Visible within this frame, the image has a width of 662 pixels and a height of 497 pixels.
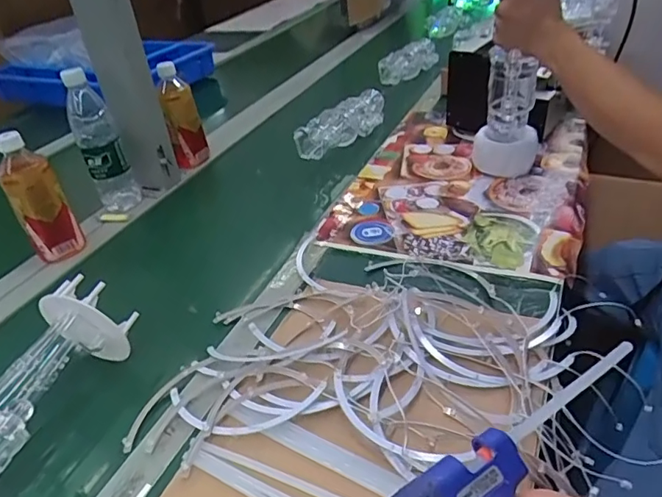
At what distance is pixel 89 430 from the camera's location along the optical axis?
0.581 meters

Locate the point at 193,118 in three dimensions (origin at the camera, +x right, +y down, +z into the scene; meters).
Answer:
(-0.249, -0.237, 0.958)

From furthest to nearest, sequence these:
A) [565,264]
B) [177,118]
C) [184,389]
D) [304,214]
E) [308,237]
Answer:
[304,214]
[177,118]
[308,237]
[565,264]
[184,389]

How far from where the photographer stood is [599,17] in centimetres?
99.1

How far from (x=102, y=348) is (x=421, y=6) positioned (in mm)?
2029

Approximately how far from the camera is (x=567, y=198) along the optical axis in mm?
763

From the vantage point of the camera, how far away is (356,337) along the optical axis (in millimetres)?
549

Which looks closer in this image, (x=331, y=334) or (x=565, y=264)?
(x=331, y=334)

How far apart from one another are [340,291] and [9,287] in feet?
1.553

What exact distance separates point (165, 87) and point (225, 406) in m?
0.656

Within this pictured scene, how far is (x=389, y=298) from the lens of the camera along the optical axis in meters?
0.558

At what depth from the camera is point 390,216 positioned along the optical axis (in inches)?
30.35

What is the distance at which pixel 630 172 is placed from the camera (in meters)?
1.001

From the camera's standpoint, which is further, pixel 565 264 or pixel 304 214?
pixel 304 214

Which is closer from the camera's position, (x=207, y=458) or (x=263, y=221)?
(x=207, y=458)

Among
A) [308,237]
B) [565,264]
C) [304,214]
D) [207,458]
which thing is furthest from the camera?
[304,214]

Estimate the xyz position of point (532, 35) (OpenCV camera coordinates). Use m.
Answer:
(0.249, -0.264, 0.654)

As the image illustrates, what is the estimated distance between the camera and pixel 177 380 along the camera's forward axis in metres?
0.557

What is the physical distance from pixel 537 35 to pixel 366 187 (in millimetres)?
331

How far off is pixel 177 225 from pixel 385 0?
3.888 feet

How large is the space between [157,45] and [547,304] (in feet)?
4.207

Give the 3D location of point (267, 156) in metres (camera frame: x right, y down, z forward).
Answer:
(-0.118, -0.172, 0.983)

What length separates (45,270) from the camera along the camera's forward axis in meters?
0.761
